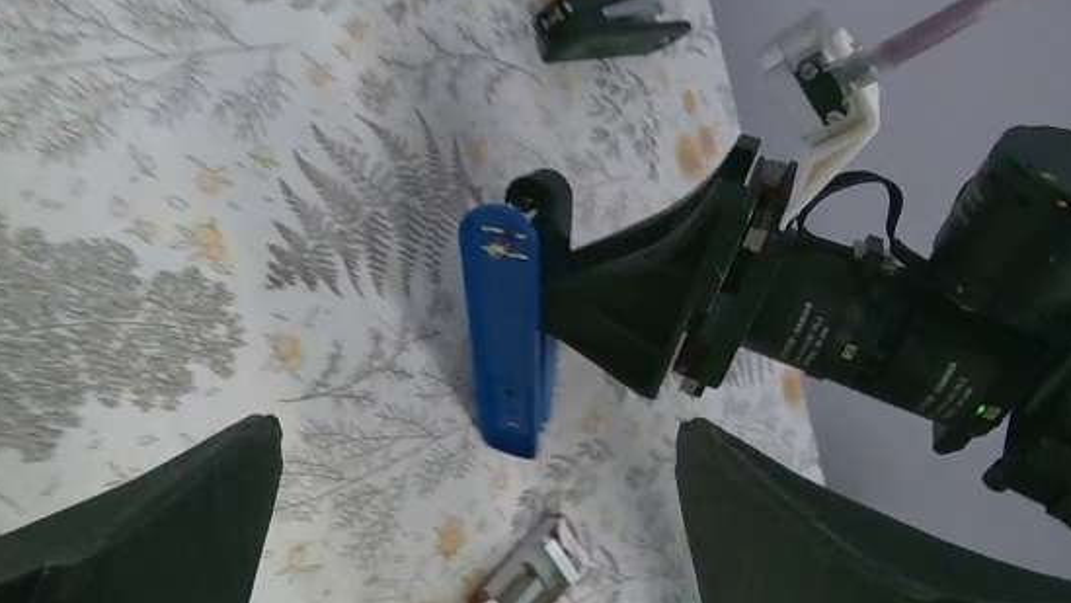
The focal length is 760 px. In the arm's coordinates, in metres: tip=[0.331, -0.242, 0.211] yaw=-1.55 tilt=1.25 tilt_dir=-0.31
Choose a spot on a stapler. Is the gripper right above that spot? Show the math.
Stapler: pixel (601, 20)
Spot straight below the gripper: (105, 469)
Offset right in the picture ≈ 0.271 m
Offset up in the picture ≈ 0.314 m
Picture right, in the arm's axes = (cos(yaw), sin(yaw)) = (cos(-1.55), sin(-1.55)) = (0.021, -1.000)
Picture up, in the arm's axes = (-sin(yaw), cos(yaw)) = (1.000, 0.021)
Move = offset right · picture right + offset up · picture up = 0.271 · (0.021, -1.000) + 0.314 · (1.000, 0.021) = (0.320, -0.264) m
New position = tip + move = (0.331, -0.242) + (0.320, -0.264) = (0.651, -0.506) m
Distance to move = √(0.320² + (-0.264)²) = 0.415 m
Lined up (within 0.02 m)? 0.415 ≥ 0.02, so no
